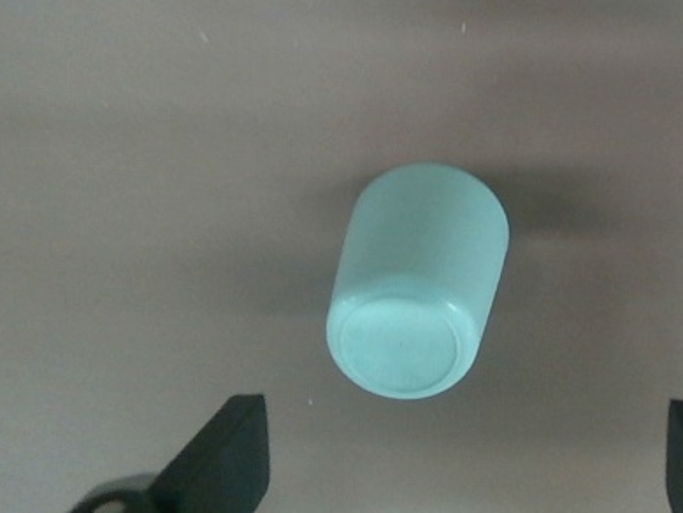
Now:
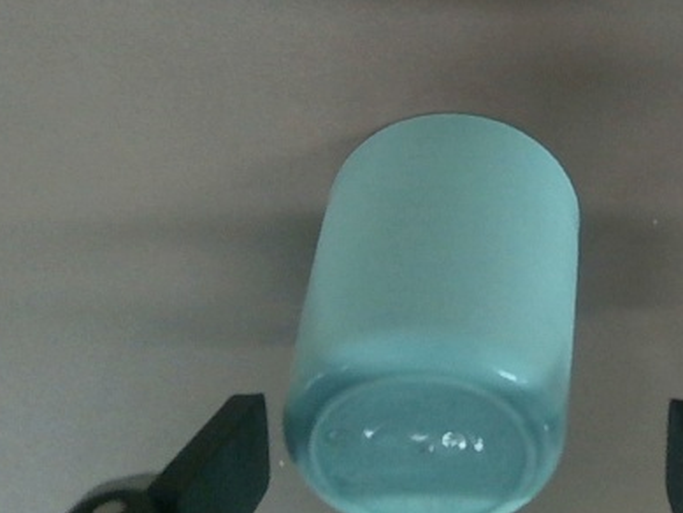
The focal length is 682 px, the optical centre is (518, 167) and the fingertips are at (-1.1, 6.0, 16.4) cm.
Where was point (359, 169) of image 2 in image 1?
[370, 197]
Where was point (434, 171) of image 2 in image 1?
[417, 198]
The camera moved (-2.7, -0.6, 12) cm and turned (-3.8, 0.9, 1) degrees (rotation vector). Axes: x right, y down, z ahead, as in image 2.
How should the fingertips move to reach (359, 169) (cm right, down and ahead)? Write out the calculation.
Same point in image 1: (370, 197)
Lens distortion: small, but there's too little parallax to triangulate reliably
Depth ~ 18.4 cm
Right of the camera = (x - centre x) * depth / focal length = (359 - 518) * 18.4 / 682 = -4.3 cm
Down from the camera = (y - centre y) * depth / focal length = (169 - 167) * 18.4 / 682 = 0.1 cm
Offset = (right, down, depth) - fingertips = (-4.3, 0.1, 18.4) - (-1.1, 6.0, 16.4) = (-3.2, -5.9, 2.0) cm
Is that point where the fingertips would close? no
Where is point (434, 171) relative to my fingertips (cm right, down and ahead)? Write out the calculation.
Same point in image 1: (417, 198)
Lens distortion: small
Without the rotation = (417, 198) rotated by (3.8, -0.9, -1) degrees = (406, 155)
Shift in x = 406 - 434 = -28 px
Pixels from centre = 406 - 518 = -112 px
Depth = (focal length * move right - pixels from centre * move ahead) / shift = (682 * (-2.7) - (-112) * 12) / (-28) = (-1841.4 - (-1344)) / (-28) = -497.4 / (-28) = 17.8 cm
Right of the camera = (x - centre x) * depth / focal length = (434 - 518) * 17.8 / 682 = -2.2 cm
Down from the camera = (y - centre y) * depth / focal length = (171 - 167) * 17.8 / 682 = 0.1 cm
Offset = (right, down, depth) - fingertips = (-2.2, 0.1, 17.8) - (-1.1, 6.0, 16.4) = (-1.1, -5.9, 1.4) cm
Is that point where the fingertips would close? no
